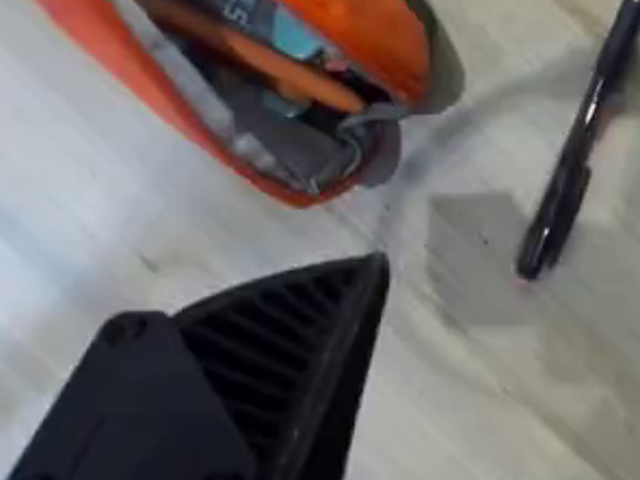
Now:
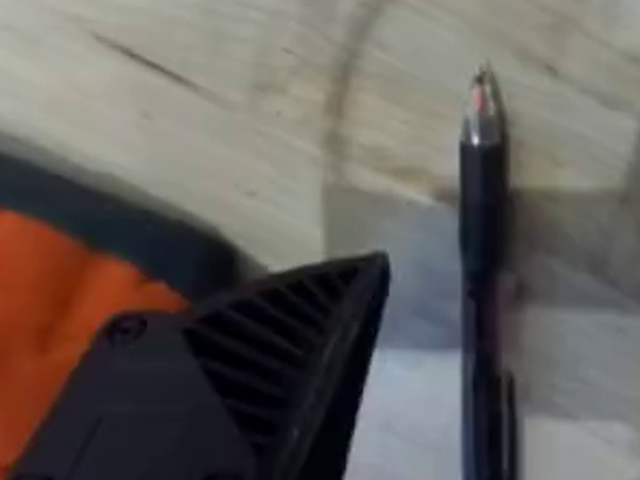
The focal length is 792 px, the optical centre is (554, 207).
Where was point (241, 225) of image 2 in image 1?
[446, 9]
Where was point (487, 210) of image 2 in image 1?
[624, 46]
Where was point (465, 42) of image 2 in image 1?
out of view
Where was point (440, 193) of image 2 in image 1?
[590, 31]
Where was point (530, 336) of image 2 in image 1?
[610, 146]
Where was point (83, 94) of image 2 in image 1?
out of view
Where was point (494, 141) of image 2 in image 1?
out of view
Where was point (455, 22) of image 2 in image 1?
out of view
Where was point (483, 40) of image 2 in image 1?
out of view
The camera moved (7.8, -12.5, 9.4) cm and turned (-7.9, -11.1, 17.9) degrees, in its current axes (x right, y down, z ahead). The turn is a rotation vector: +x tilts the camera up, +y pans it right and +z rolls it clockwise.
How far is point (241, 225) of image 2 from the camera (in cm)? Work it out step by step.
In image 1: (446, 9)
Lens distortion: small
With the camera's turn undone = (446, 9) rotated by (7.9, 11.1, -17.9) degrees = (522, -86)
Shift in y = -86 - 225 = -311 px
Pixels from centre = -86 - 207 = -293 px
Depth = (focal length · move down - pixels from centre · move ahead) / shift = (792 · (-12.5) - (-293) · 9.4) / (-311) = (-9900 - (-2754.2)) / (-311) = -7145.8 / (-311) = 23.0 cm
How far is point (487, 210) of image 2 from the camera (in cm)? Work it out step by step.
In image 1: (624, 46)
Lens distortion: small
With the camera's turn undone = (624, 46) rotated by (7.9, 11.1, -17.9) degrees = (712, -117)
Shift in y = -117 - 210 = -327 px
Pixels from centre = -117 - 207 = -324 px
Depth = (focal length · move down - pixels from centre · move ahead) / shift = (792 · (-12.5) - (-324) · 9.4) / (-327) = (-9900 - (-3045.6)) / (-327) = -6854.4 / (-327) = 21.0 cm
